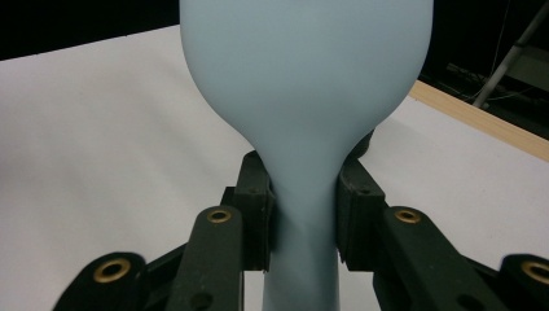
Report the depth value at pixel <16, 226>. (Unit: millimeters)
219 mm
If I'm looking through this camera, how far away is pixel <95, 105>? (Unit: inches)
13.0 in
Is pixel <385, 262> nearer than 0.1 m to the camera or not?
Yes
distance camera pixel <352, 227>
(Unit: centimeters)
7.5 cm
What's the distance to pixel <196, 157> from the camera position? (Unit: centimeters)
28.5 cm
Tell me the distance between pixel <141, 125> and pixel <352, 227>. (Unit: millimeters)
296 mm
